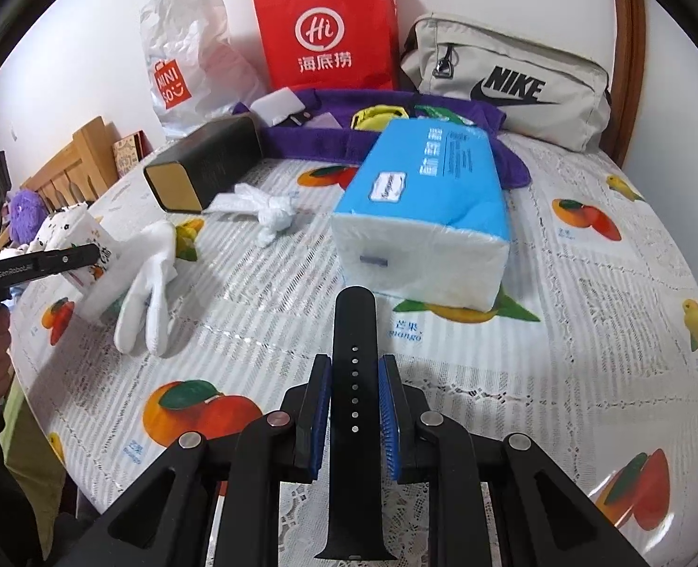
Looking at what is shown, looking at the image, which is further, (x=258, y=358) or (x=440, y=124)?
(x=440, y=124)

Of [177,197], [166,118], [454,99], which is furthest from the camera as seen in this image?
[166,118]

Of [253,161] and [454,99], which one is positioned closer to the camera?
[253,161]

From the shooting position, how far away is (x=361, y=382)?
11.4 cm

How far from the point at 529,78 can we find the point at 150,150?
101.6 centimetres

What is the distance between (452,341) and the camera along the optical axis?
0.144 m

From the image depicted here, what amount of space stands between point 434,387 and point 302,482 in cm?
8.5

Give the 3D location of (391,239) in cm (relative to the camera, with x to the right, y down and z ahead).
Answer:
(2.0, -2.1, 13.5)

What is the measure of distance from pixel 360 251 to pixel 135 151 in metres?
0.951

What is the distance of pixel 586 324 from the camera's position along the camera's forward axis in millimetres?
136

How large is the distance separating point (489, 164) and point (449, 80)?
11.98 inches

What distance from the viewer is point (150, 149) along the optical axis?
70.7cm

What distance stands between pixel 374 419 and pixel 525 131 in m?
0.454

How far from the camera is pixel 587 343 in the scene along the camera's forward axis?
0.419 ft

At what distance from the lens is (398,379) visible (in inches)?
3.78

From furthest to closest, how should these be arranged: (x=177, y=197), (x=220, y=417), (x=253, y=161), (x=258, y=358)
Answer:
(x=253, y=161), (x=177, y=197), (x=258, y=358), (x=220, y=417)

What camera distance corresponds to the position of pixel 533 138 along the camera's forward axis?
344mm

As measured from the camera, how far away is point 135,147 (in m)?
0.656

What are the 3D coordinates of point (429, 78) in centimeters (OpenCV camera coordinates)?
(12.3, -32.4, 36.0)

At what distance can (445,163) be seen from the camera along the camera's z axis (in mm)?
153

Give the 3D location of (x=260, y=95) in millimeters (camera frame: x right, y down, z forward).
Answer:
(-172, -365, 458)

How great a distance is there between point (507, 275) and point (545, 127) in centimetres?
33.8

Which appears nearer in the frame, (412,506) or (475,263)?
(412,506)
